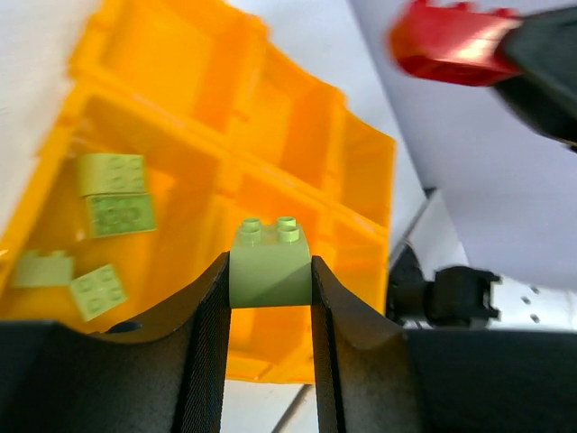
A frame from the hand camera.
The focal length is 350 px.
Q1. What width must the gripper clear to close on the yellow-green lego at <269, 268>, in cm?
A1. Edge to edge, the yellow-green lego at <269, 268> spans 3.2 cm.

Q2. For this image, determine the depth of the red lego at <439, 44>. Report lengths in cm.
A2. The red lego at <439, 44> sits 13.6 cm from the camera.

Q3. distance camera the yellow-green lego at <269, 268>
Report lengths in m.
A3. From the viewpoint of this photo, the yellow-green lego at <269, 268> is 0.139 m away.

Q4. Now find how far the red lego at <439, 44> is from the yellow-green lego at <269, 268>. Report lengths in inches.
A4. Measured point to point, the yellow-green lego at <269, 268> and the red lego at <439, 44> are 4.3 in apart.

